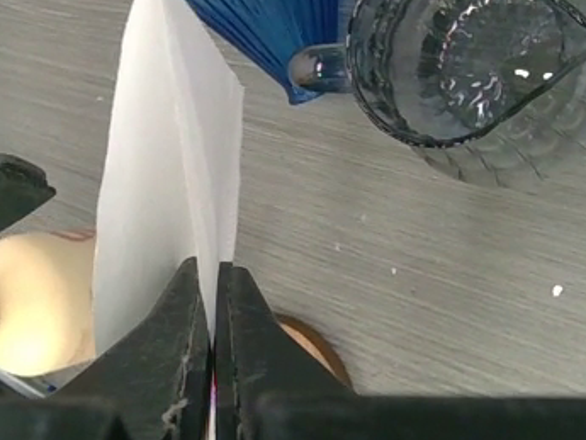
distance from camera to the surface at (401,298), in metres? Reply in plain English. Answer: Around 0.391m.
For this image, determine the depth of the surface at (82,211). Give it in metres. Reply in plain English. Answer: 0.512m or so.
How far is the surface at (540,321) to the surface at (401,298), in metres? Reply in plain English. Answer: roughly 0.069m
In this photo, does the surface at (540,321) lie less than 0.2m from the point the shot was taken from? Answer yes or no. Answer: no
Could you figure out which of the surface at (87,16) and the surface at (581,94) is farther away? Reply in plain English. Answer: The more distant is the surface at (87,16).
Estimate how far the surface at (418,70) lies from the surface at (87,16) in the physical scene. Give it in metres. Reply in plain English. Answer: The distance is about 0.267m.
